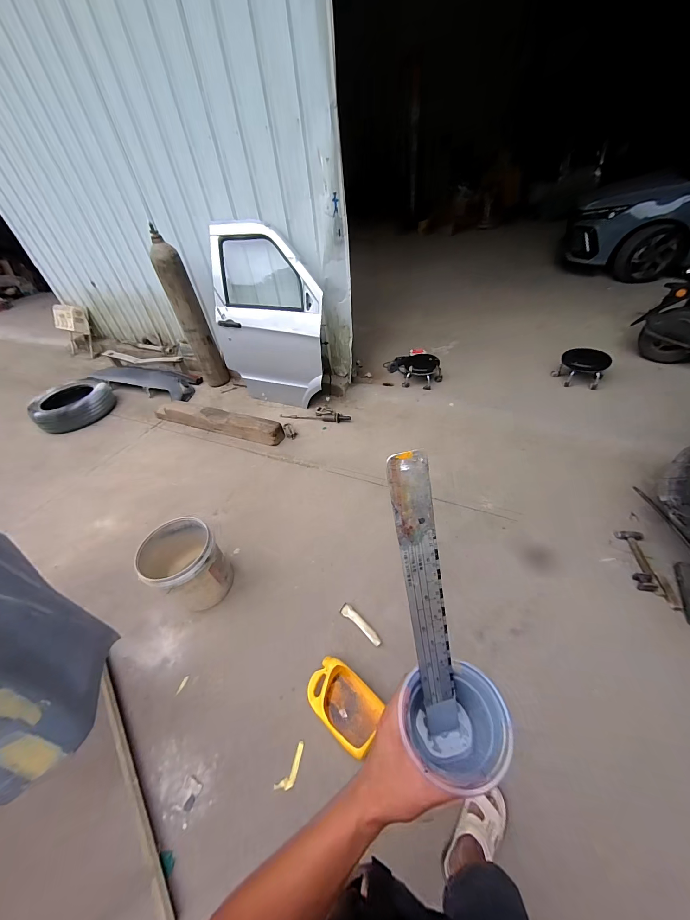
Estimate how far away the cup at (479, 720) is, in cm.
30.1
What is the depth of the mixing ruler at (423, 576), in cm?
28.2
